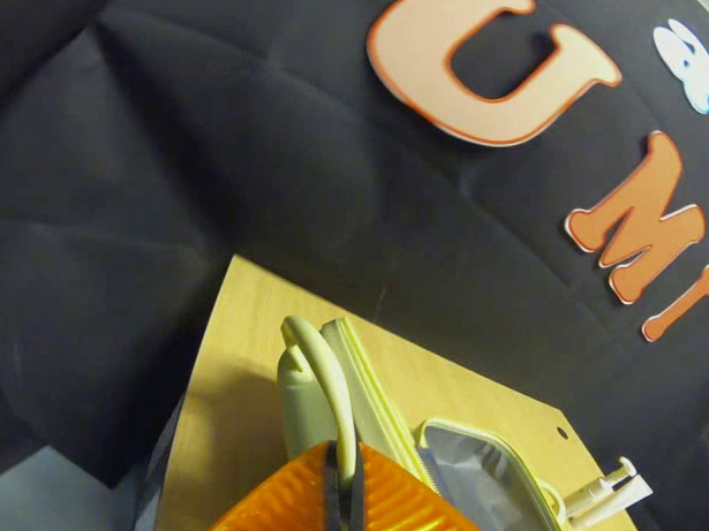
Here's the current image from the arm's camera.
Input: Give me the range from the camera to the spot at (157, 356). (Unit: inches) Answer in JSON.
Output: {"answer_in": 25.4}
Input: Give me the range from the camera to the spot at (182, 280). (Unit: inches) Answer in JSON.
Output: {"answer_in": 24.5}
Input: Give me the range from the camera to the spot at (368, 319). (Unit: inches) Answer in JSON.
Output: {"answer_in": 29.6}
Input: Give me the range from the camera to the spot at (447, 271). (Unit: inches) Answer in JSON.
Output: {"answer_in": 26.5}
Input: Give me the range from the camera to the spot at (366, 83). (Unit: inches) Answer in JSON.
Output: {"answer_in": 18.5}
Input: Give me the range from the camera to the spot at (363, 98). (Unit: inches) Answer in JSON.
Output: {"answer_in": 19.0}
